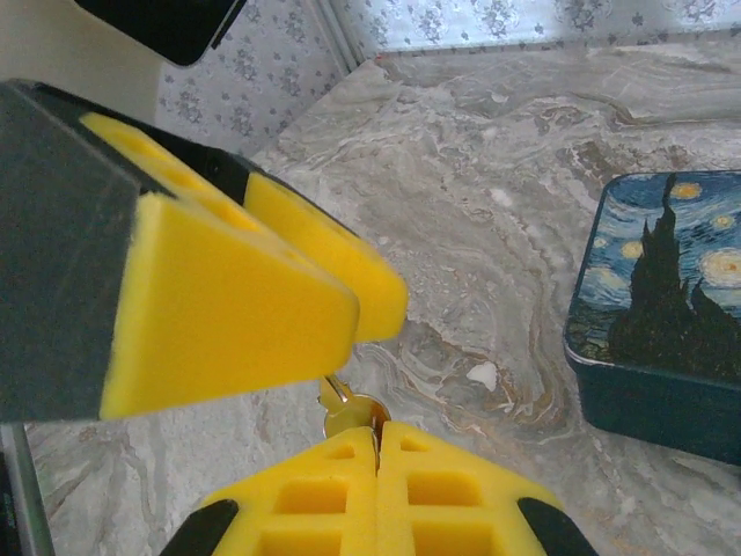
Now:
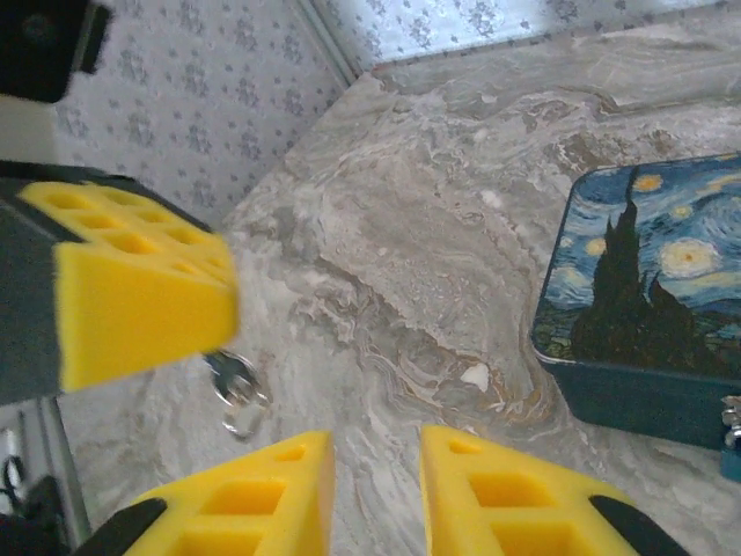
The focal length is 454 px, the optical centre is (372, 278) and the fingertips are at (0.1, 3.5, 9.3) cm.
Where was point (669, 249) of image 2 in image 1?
[711, 258]
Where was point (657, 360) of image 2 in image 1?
[703, 369]
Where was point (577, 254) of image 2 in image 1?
[612, 255]
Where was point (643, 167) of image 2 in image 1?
[680, 174]
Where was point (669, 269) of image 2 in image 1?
[712, 277]
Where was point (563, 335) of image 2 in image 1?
[599, 336]
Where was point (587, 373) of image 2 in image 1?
[624, 377]
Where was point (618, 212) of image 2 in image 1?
[655, 217]
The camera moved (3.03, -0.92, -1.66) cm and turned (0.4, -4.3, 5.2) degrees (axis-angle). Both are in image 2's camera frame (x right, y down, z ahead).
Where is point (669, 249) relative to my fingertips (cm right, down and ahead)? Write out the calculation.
Same point in image 1: (711, 258)
Lens distortion: small
Corrected for the turn = (711, 258) rotated by (-0.4, 4.3, -5.2) degrees = (764, 226)
Parallax in x = 764 − 669 = 95 px
Pixels from centre = 764 − 372 = 392 px
Depth = (focal length × move right − pixels from centre × move ahead) / parallax = (454 × 3.03 − 392 × (-1.66)) / 95 = (1375.62 − (-650.72)) / 95 = 2026.34 / 95 = 21.3 cm
Right of the camera ≈ 14.1 cm
Down from the camera ≈ -1.4 cm
From the fingertips = (right, down, depth) − fingertips = (14.1, -1.4, 21.3) − (0.1, 3.5, 9.3) = (14.0, -4.9, 12.0) cm
Would the fingertips close on that exact spot? no
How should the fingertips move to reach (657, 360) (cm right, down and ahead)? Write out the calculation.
Same point in image 1: (703, 369)
Lens distortion: small
Corrected for the turn = (703, 369) rotated by (-0.4, 4.3, -5.2) degrees = (766, 344)
Parallax in x = 766 − 657 = 109 px
Pixels from centre = 766 − 372 = 394 px
Depth = (focal length × move right − pixels from centre × move ahead) / parallax = (454 × 3.03 − 394 × (-1.66)) / 109 = (1375.62 − (-654.04)) / 109 = 2029.66 / 109 = 18.6 cm
Right of the camera = (x − centre x) × depth / focal length = (657 − 372) × 18.6 / 454 = 11.7 cm
Down from the camera = (y − centre y) × depth / focal length = (360 − 278) × 18.6 / 454 = 3.4 cm
From the fingertips = (right, down, depth) − fingertips = (11.7, 3.4, 18.6) − (0.1, 3.5, 9.3) = (11.6, -0.1, 9.3) cm
Would the fingertips close on that exact spot? no
